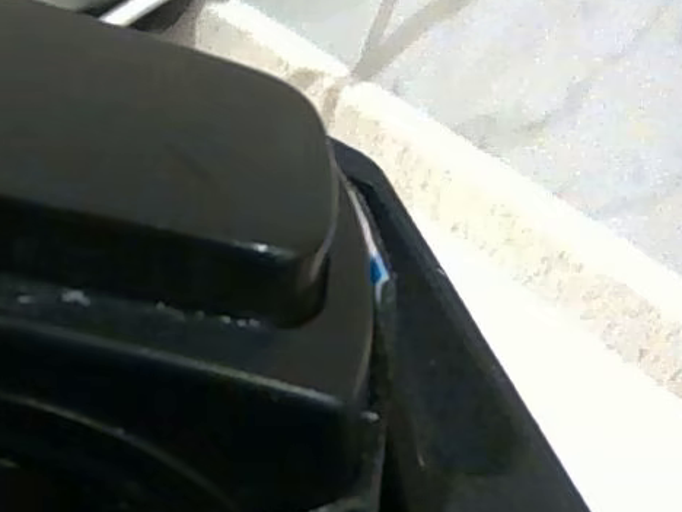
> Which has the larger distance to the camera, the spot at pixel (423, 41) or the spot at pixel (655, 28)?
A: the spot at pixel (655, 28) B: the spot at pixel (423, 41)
B
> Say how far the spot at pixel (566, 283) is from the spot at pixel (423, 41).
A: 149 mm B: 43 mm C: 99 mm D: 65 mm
A
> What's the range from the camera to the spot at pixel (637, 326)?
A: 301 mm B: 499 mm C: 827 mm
B
